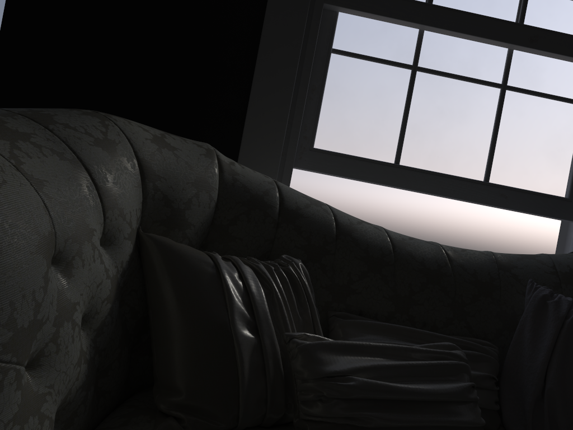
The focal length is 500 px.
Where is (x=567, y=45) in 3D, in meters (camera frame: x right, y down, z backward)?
(1.26, -0.81, -2.23)

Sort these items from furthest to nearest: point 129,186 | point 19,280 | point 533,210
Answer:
point 533,210
point 129,186
point 19,280

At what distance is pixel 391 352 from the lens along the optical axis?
3.98ft

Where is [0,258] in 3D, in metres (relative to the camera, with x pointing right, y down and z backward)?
(-0.39, 0.05, -0.67)

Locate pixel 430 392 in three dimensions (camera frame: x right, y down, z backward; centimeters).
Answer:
(33, 38, -112)

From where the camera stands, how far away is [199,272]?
1185 millimetres

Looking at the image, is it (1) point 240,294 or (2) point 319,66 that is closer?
(1) point 240,294

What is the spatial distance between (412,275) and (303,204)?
426 mm

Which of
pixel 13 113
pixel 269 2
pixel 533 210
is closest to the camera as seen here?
pixel 13 113

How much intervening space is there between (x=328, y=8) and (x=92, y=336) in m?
1.78

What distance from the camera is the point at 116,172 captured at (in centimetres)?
112

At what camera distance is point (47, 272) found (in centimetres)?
79

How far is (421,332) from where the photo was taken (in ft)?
4.84

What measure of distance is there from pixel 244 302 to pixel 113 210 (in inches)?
14.6

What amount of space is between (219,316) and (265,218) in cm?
48

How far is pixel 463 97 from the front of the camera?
2.29m

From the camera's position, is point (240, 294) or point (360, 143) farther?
point (360, 143)

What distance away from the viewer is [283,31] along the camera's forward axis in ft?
6.95

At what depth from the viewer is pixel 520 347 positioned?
1.48 m

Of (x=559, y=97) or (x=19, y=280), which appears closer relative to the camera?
(x=19, y=280)

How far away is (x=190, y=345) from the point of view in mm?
1092

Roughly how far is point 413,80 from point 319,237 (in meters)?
1.08

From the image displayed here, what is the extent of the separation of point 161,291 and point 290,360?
0.34 metres
